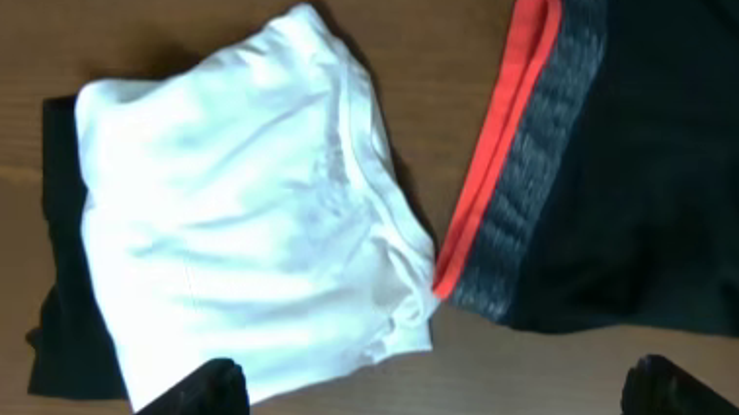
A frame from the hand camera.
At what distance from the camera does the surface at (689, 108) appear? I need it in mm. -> 411 millimetres
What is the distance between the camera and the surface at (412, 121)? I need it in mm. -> 454 millimetres
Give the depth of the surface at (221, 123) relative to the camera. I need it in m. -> 0.408 metres
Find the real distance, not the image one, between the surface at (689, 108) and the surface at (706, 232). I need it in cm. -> 8.6 centimetres
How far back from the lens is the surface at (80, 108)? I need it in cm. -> 40.6 centimetres
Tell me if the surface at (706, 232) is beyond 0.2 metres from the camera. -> yes
